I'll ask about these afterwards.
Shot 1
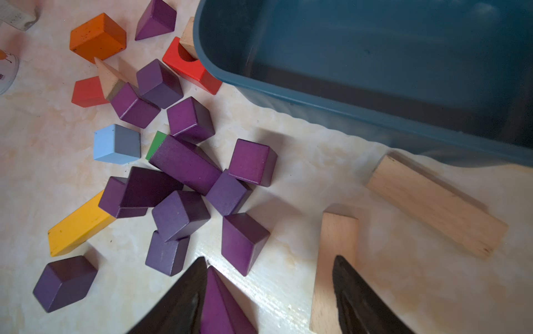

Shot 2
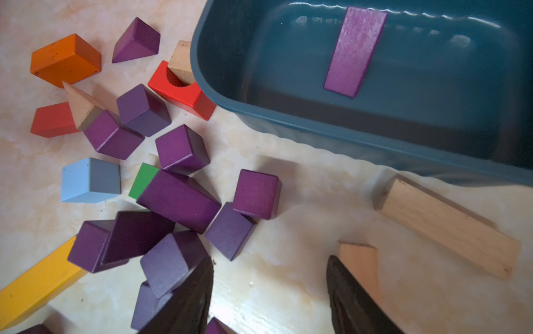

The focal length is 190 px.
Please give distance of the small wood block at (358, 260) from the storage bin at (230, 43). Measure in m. About 0.186 metres apart.
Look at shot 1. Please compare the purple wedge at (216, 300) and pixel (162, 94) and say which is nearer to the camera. That would be the purple wedge at (216, 300).
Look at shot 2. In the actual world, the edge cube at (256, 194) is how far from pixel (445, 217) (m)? It's about 0.128 metres.
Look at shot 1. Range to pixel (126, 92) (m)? Estimated at 0.198 metres.
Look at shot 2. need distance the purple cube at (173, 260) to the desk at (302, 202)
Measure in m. Somewhere around 0.105 metres.
